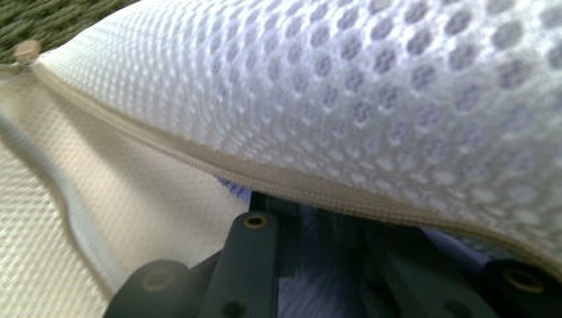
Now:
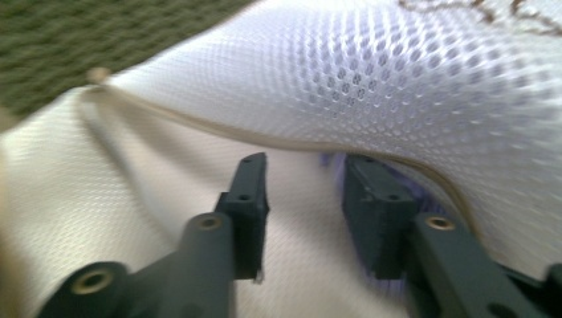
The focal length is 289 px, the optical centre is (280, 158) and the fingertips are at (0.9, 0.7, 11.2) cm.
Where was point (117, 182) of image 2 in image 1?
[40, 194]
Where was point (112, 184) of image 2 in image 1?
[32, 198]
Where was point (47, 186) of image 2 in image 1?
out of view
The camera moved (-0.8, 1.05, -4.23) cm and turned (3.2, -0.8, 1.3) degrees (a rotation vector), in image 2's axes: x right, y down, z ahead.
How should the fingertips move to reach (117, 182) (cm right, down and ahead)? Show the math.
Match in image 1: (40, 194)
Lens distortion: small
With the camera's turn undone = (40, 194) rotated by (-3.2, 0.8, -1.3) degrees = (46, 215)
Disparity in x = 46 − 117 = -71 px
Pixels from centre = 46 − 280 = -234 px
Depth = (focal length × move right − pixels from centre × move ahead) ÷ disparity = (289 × (-0.8) − (-234) × (-4.23)) ÷ (-71) = (-231.2 − 989.82) ÷ (-71) = -1221.02 ÷ (-71) = 17.2 cm
Right of the camera = (x − centre x) × depth ÷ focal length = (117 − 280) × 17.2 ÷ 289 = -9.7 cm
Down from the camera = (y − centre y) × depth ÷ focal length = (182 − 158) × 17.2 ÷ 289 = 1.4 cm
From the fingertips = (right, down, depth) − fingertips = (-9.7, 1.4, 17.2) − (0.9, 0.7, 11.2) = (-10.6, 0.7, 6.0) cm
Between the fingers? no
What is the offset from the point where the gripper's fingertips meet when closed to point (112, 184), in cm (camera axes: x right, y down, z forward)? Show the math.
Match in image 1: (32, 198)
Lens distortion: small
With the camera's turn undone = (32, 198) rotated by (-3.2, 0.8, -1.3) degrees = (38, 220)
Disparity in x = 38 − 112 = -74 px
Pixels from centre = 38 − 280 = -242 px
Depth = (focal length × move right − pixels from centre × move ahead) ÷ disparity = (289 × (-0.8) − (-242) × (-4.23)) ÷ (-74) = (-231.2 − 1023.66) ÷ (-74) = -1254.86 ÷ (-74) = 17.0 cm
Right of the camera = (x − centre x) × depth ÷ focal length = (112 − 280) × 17.0 ÷ 289 = -9.9 cm
Down from the camera = (y − centre y) × depth ÷ focal length = (184 − 158) × 17.0 ÷ 289 = 1.5 cm
From the fingertips = (right, down, depth) − fingertips = (-9.9, 1.5, 17.0) − (0.9, 0.7, 11.2) = (-10.8, 0.8, 5.8) cm
Between the fingers? no
